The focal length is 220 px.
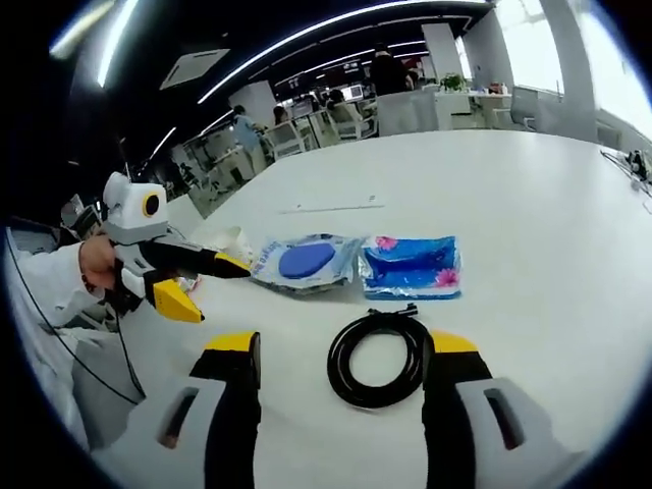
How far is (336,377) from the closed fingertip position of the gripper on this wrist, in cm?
10.8

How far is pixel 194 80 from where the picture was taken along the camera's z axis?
2.670 meters

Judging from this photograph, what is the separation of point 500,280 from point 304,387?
0.276 m

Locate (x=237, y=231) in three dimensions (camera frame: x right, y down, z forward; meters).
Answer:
(-0.196, -0.011, 0.391)

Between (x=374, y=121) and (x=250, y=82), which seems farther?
(x=250, y=82)

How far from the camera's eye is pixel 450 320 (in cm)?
21.0

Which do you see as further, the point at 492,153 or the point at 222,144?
the point at 222,144

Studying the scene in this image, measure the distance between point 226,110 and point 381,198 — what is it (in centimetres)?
584.3

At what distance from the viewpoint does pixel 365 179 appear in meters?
0.567

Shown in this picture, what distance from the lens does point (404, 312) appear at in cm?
22.5

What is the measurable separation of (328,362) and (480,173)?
1.686ft

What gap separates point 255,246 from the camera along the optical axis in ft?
1.562

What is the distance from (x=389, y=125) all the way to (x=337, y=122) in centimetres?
150.9

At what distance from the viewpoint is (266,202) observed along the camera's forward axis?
26.64 inches

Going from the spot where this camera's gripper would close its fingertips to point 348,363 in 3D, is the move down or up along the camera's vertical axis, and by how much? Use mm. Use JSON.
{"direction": "down", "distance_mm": 80}

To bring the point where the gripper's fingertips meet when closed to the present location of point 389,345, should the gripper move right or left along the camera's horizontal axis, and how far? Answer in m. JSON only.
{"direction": "right", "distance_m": 0.047}

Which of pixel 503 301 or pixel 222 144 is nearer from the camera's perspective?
pixel 503 301

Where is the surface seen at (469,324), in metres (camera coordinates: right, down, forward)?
(0.149, 0.098, 0.196)

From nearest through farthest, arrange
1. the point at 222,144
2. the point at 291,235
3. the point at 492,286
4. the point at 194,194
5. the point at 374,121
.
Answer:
the point at 492,286 → the point at 291,235 → the point at 374,121 → the point at 194,194 → the point at 222,144

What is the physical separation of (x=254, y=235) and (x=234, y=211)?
0.285m

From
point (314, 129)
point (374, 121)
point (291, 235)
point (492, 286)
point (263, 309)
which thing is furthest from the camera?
point (314, 129)

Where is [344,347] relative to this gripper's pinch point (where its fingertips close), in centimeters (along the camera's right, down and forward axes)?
(-0.3, 6.6, 8.6)

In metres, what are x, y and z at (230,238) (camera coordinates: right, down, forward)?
(-0.215, 0.003, 0.396)

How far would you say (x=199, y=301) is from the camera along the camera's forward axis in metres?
0.377

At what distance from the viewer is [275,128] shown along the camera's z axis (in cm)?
275.3

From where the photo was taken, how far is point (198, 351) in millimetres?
269

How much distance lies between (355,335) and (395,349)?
0.049 metres
